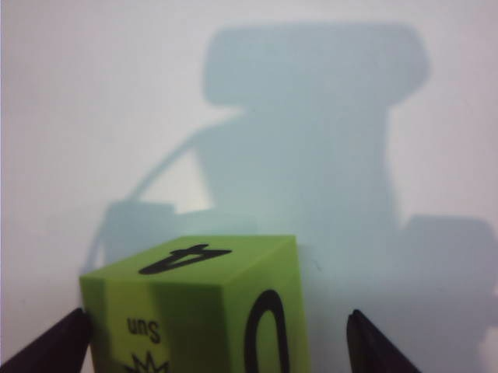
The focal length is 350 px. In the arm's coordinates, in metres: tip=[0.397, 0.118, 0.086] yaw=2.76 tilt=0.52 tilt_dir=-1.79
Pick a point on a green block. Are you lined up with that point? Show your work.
Green block: pixel (210, 303)
Going straight down, the gripper lands at: (220, 322)
Gap right in the image ≈ -0.001 m
Gap up in the image ≈ 0.009 m
Image right, in the arm's axes = (cos(yaw), sin(yaw)) = (cos(2.76), sin(2.76)) = (-0.928, 0.372)
Image up, in the arm's axes = (-sin(yaw), cos(yaw)) = (-0.372, -0.928)
Move = gap right × image right + gap up × image up = -0.001 × (-0.928, 0.372) + 0.009 × (-0.372, -0.928) = (-0.002, -0.009) m
Goal = tip + move = (0.397, 0.118) + (-0.002, -0.009) = (0.395, 0.109) m
Length of the move = √((-0.002)² + (-0.009)²) = 0.009 m
Lined up (within 0.02 m)? 0.009 < 0.02, so yes
